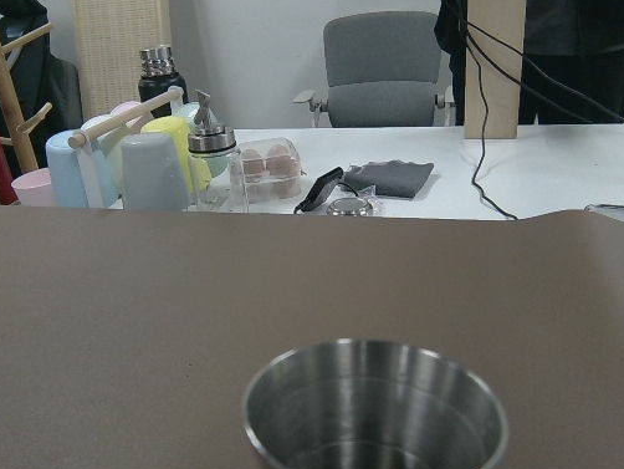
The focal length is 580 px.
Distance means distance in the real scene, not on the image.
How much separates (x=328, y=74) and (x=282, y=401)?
2.183 metres

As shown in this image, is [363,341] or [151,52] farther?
[151,52]

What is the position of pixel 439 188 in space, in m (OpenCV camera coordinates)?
(0.191, -0.069, 0.870)

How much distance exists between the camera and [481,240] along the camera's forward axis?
476 millimetres

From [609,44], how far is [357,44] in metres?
1.112

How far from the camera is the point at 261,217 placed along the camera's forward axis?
1.831 feet

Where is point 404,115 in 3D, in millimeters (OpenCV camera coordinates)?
(348, -449, 2189)

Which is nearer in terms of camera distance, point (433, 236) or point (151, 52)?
point (433, 236)

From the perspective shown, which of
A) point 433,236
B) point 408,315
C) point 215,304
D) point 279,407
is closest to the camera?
point 279,407

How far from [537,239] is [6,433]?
15.59 inches

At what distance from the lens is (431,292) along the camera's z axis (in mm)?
409

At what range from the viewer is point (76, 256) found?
51.1 cm

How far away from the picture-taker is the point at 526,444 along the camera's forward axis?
0.278 meters

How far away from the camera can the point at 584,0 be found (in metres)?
1.187

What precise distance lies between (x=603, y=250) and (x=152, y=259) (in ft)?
1.193

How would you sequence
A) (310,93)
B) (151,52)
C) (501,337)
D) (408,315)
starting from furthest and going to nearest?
(310,93) → (151,52) → (408,315) → (501,337)

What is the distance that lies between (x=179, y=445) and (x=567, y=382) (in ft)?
0.692

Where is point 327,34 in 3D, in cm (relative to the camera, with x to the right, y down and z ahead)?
(5.8, -75.3, 219.8)

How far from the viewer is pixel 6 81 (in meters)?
0.816

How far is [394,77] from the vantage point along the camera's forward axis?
7.245 feet

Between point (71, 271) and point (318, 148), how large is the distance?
68.0 cm

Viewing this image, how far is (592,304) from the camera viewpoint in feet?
1.245

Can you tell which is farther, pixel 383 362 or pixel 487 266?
pixel 487 266
